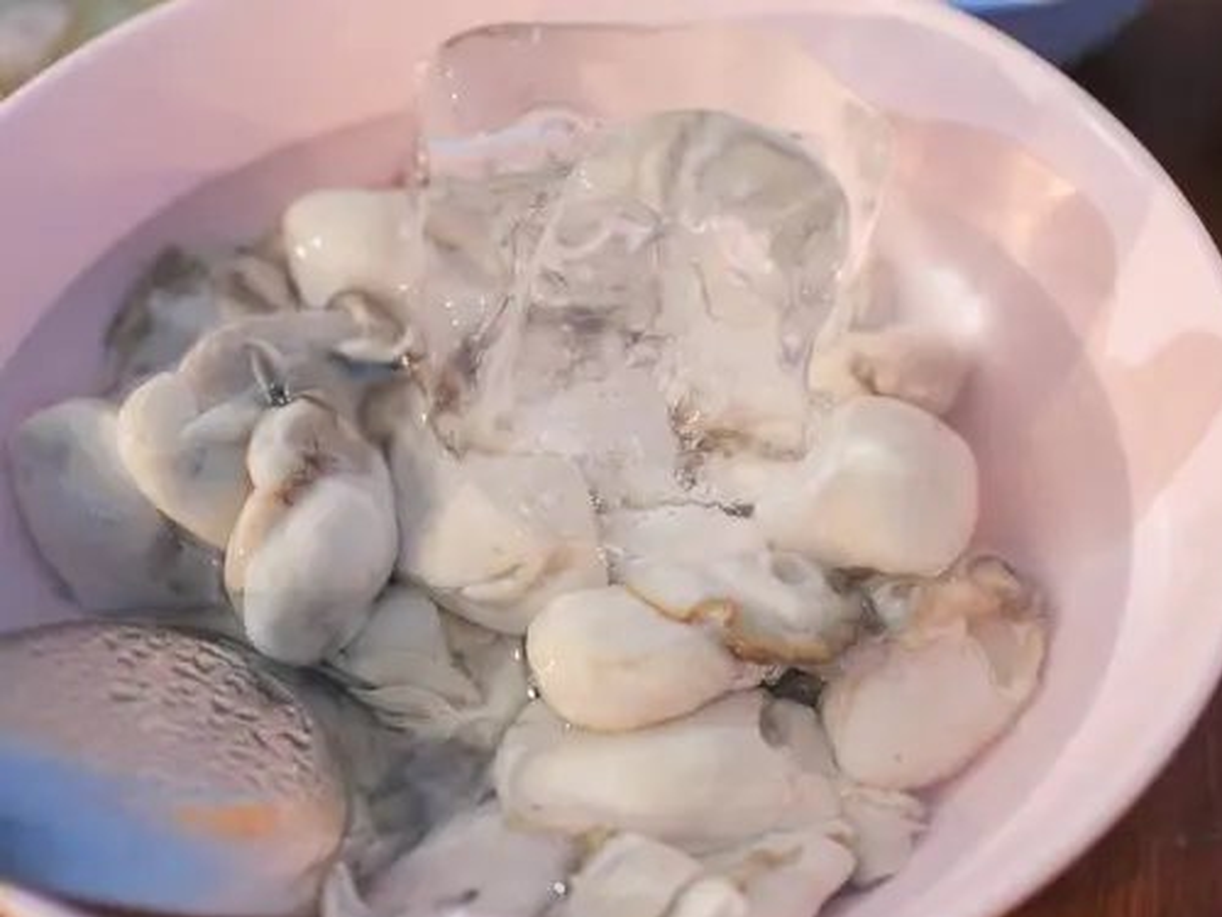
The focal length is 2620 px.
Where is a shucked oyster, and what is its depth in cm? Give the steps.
Pixel: (661, 778)
Edge pixels: (494, 769), (834, 791)
Size in pixels = sqrt((834 - 494)**2 + (791 - 769)**2) = 341 px
Real size ~ 5.0 cm
Depth = focal length * real size / size in pixels = 2620 * 5.0 / 341 = 38.4 cm
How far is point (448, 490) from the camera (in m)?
0.41
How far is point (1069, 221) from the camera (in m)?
0.45
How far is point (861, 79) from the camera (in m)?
0.47
